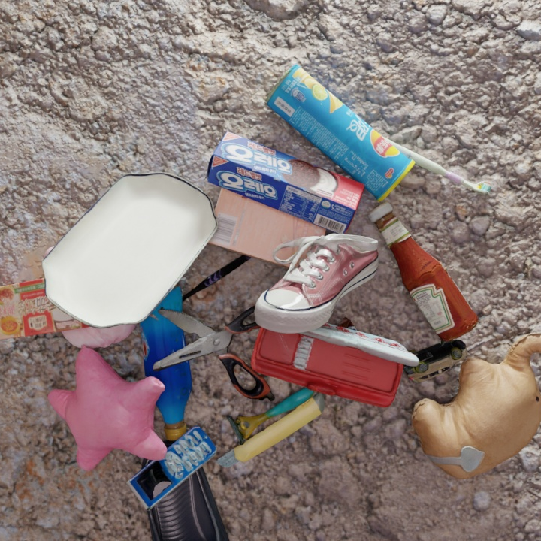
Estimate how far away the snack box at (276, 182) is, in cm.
93.5
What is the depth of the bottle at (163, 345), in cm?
94.6
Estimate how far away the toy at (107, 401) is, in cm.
93.7
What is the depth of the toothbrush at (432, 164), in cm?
96.0
